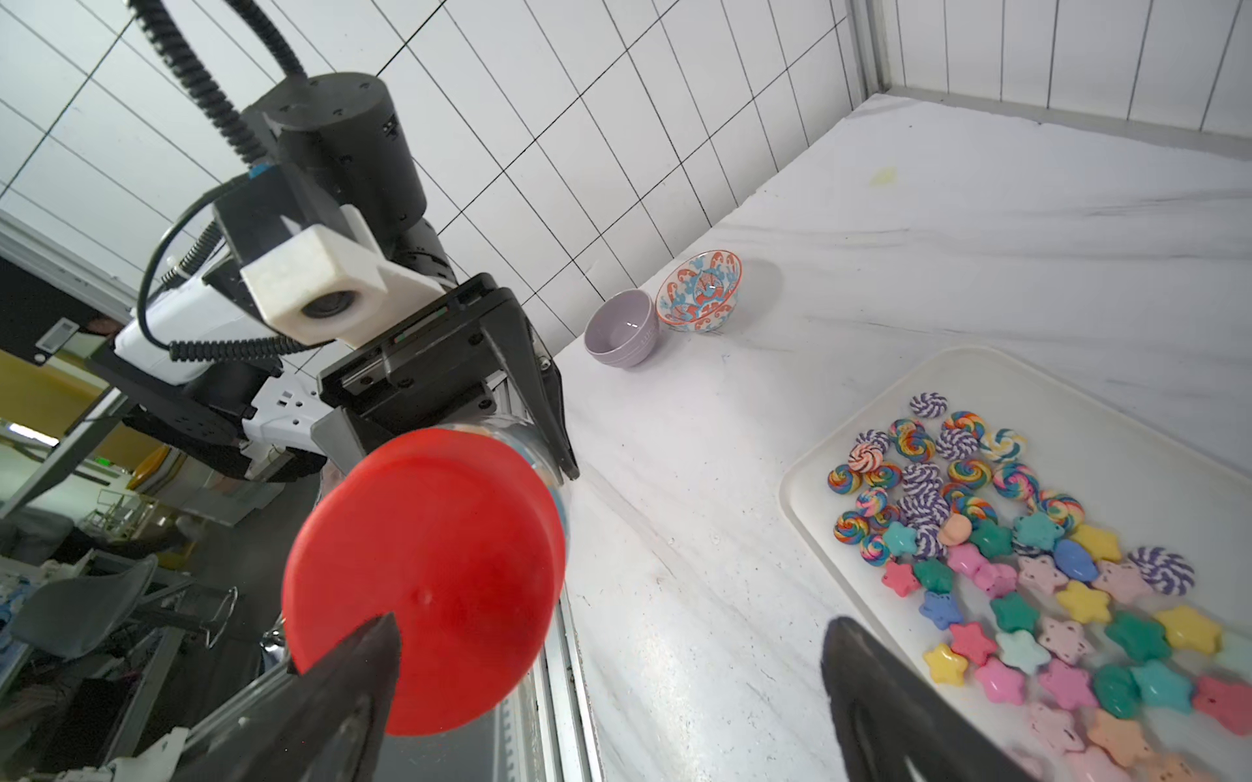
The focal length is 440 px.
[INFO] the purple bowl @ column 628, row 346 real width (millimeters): 110
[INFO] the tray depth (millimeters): 295
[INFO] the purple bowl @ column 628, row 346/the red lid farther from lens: purple bowl
